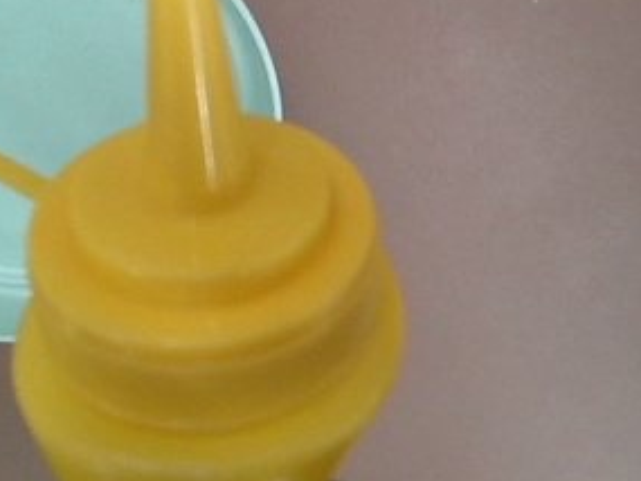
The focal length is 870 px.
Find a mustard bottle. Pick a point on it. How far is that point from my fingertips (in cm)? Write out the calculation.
Where the fingertips would meet: pixel (251, 448), depth ≈ 16.4 cm
Mustard bottle: pixel (210, 342), depth ≈ 8.5 cm
Ahead = object depth - fingertip depth = 8.5 - 16.4 = -7.9 cm
Right of the fingertips ≈ 0.1 cm
Down from the fingertips ≈ -3.9 cm
Total distance = √(ahead² + right² + down²) = √((-7.9)² + 0.1² + (-3.9)²) = 8.8 cm
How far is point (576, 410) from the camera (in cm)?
50.4
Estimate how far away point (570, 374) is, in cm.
48.8
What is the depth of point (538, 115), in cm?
40.2
